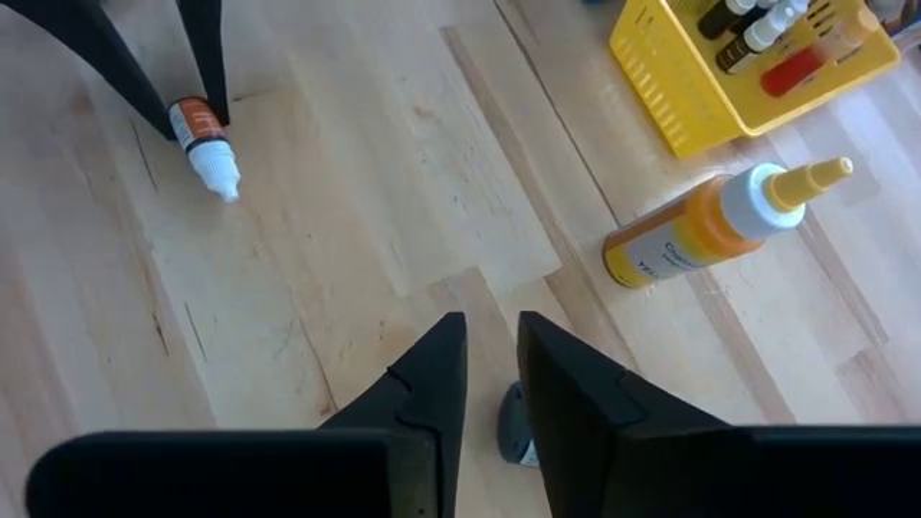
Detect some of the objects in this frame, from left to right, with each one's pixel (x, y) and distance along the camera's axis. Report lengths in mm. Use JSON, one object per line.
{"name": "black round object", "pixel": [514, 436], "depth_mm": 197}
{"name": "yellow plastic basket", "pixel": [697, 107], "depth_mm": 252}
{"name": "orange glue bottle", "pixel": [723, 217], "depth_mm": 183}

